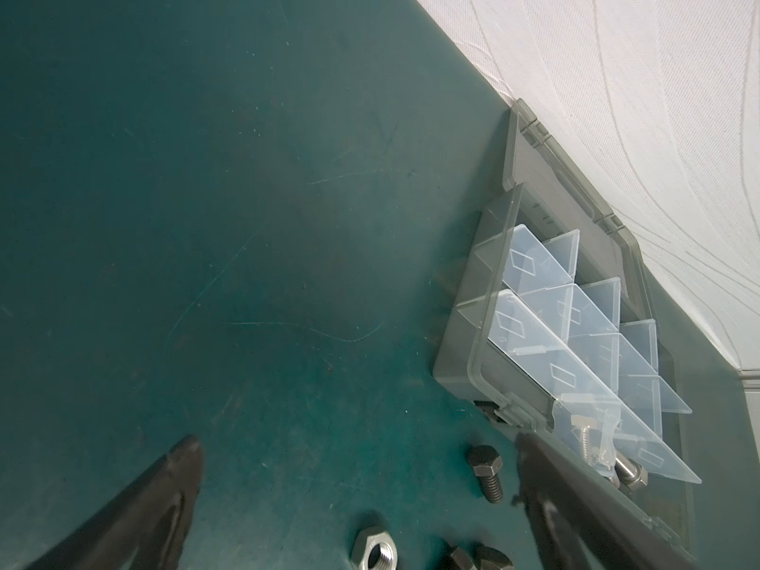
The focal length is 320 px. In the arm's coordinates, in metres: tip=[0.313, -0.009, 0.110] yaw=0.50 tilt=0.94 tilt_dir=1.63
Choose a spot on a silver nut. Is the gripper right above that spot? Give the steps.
Silver nut: pixel (375, 539)
Going straight down, the gripper lands at: (261, 432)
Error right in the image ≈ 0.066 m
Error up in the image ≈ -0.054 m
Image right, in the arm's axes = (cos(yaw), sin(yaw)) = (cos(0.50), sin(0.50)) = (0.878, 0.479)
Image up, in the arm's axes = (-sin(yaw), cos(yaw)) = (-0.479, 0.878)
Move = error right · image right + error up · image up = 0.066 · (0.878, 0.479) + (-0.054) · (-0.479, 0.878) = (0.084, -0.016) m
Target = tip + move = (0.313, -0.009) + (0.084, -0.016) = (0.397, -0.025) m
Distance to move = √(0.084² + (-0.016)²) = 0.086 m
Lined up (within 0.02 m)? 0.086 ≥ 0.02, so no
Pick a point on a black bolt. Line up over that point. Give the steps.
Black bolt: pixel (485, 461)
Going straight down, the gripper lands at: (261, 432)
Error right in the image ≈ 0.157 m
Error up in the image ≈ -0.024 m
Image right, in the arm's axes = (cos(yaw), sin(yaw)) = (cos(0.50), sin(0.50)) = (0.878, 0.479)
Image up, in the arm's axes = (-sin(yaw), cos(yaw)) = (-0.479, 0.878)
Move = error right · image right + error up · image up = 0.157 · (0.878, 0.479) + (-0.024) · (-0.479, 0.878) = (0.149, 0.054) m
Target = tip + move = (0.313, -0.009) + (0.149, 0.054) = (0.462, 0.045) m
Distance to move = √(0.149² + 0.054²) = 0.158 m
Lined up before moving (within 0.02 m)? 0.158 ≥ 0.02, so no
